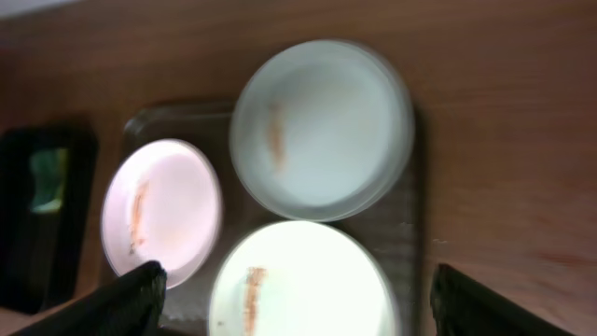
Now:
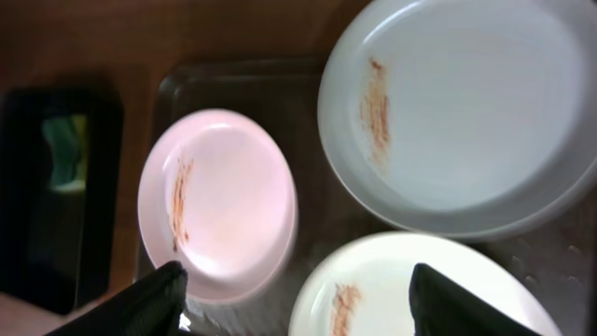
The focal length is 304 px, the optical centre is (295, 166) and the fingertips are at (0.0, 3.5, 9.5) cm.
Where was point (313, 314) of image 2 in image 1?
[229, 291]
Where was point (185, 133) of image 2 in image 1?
[144, 158]
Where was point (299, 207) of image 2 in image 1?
[224, 210]
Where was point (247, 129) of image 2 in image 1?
[190, 154]
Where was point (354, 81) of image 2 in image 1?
[259, 117]
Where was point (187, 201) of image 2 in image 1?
[144, 213]
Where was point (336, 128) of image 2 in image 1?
[246, 150]
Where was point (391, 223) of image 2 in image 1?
[284, 216]
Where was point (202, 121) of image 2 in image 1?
[157, 149]
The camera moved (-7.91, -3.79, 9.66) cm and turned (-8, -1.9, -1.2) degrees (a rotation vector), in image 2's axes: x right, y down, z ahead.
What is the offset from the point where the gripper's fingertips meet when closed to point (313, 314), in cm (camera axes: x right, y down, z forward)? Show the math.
In image 1: (229, 291)
Lens distortion: small
Without the rotation = (229, 291) rotated by (8, 1.9, 1.2) degrees = (240, 242)
Parallax in x = 240 - 313 = -73 px
Pixels from centre = 240 - 295 = -55 px
Depth = (focal length × move right - pixels from centre × move ahead) / parallax = (304 × (-7.91) - (-55) × 9.66) / (-73) = (-2404.64 - (-531.3)) / (-73) = -1873.34 / (-73) = 25.7 cm
Right of the camera = (x - centre x) × depth / focal length = (313 - 295) × 25.7 / 304 = 1.5 cm
Down from the camera = (y - centre y) × depth / focal length = (314 - 166) × 25.7 / 304 = 12.5 cm
Offset = (right, down, depth) - fingertips = (1.5, 12.5, 25.7) - (0.0, 3.5, 9.5) = (1.5, 9.0, 16.2) cm
If I closed now, would that point be between the fingertips? no
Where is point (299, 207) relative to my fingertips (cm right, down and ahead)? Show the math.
In image 1: (224, 210)
Lens distortion: small
Without the rotation = (224, 210) rotated by (8, 1.9, 1.2) degrees = (235, 166)
Parallax in x = 235 - 299 = -64 px
Pixels from centre = 235 - 295 = -60 px
Depth = (focal length × move right - pixels from centre × move ahead) / parallax = (304 × (-7.91) - (-60) × 9.66) / (-64) = (-2404.64 - (-579.6)) / (-64) = -1825.04 / (-64) = 28.5 cm
Right of the camera = (x - centre x) × depth / focal length = (299 - 295) × 28.5 / 304 = 0.4 cm
Down from the camera = (y - centre y) × depth / focal length = (207 - 166) × 28.5 / 304 = 3.8 cm
Offset = (right, down, depth) - fingertips = (0.4, 3.8, 28.5) - (0.0, 3.5, 9.5) = (0.4, 0.3, 19.0) cm
If I closed now, would that point be between the fingertips? no
